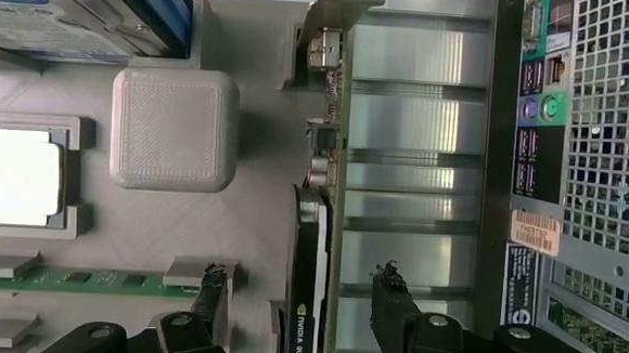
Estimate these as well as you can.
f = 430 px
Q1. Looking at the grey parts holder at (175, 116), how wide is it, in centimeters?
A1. Close to 2.9 cm.

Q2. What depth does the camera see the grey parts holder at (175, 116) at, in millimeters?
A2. About 98 mm.

